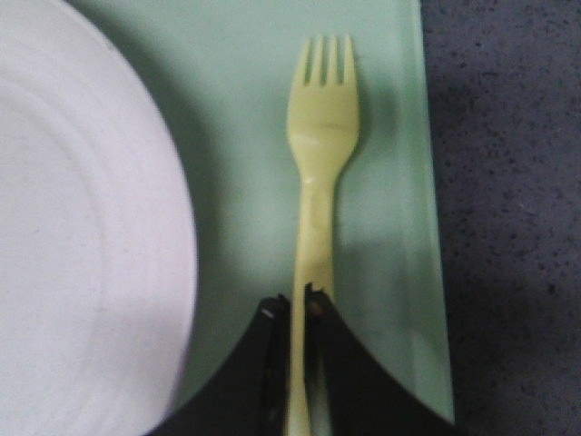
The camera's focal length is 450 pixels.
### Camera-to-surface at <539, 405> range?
15 cm

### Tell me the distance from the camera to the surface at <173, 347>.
14 cm

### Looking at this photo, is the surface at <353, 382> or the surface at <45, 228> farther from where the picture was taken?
The surface at <45, 228>

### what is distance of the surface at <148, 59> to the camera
17 cm

